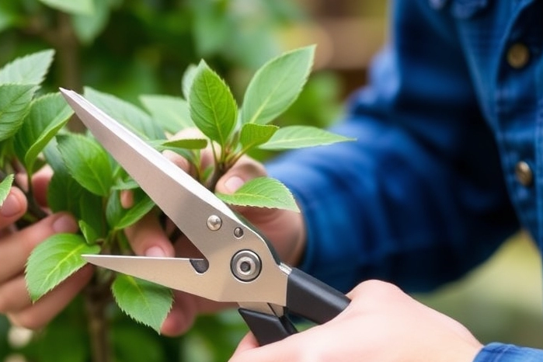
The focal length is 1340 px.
Q1. What depth does the camera see the pruning shears @ [213, 237] at? Answer in a sentence.
A1. The estimated depth of the pruning shears @ [213, 237] from the camera is 0.749 m.

Q2. how far away is the metal blade @ [160, 179] from the camera in this shot
Answer in a sentence.
A2. The camera depth at the metal blade @ [160, 179] is 0.741 m.

Q3. If I'm looking through this camera, how far away is the spot at pixel [321, 335]? Answer in a sentence.
A3. Judging by eye, the spot at pixel [321, 335] is 0.712 m from the camera.

Q4. What's the 3D distance the pruning shears @ [213, 237] to the metal blade @ [160, 179]? Answer in a sentence.
A4. distance from the pruning shears @ [213, 237] to the metal blade @ [160, 179] is roughly 0.044 m

Q5. Distance from camera: which is greater, the spot at pixel [43, 110] or the spot at pixel [127, 17]? Answer in a sentence.
A5. Of the spot at pixel [43, 110] and the spot at pixel [127, 17], the one with the larger depth is the spot at pixel [127, 17].

Q6. What's the z-distance of the spot at pixel [167, 5] from the camera? Answer in a sentence.
A6. The spot at pixel [167, 5] has a depth from the camera of 1.097 m.

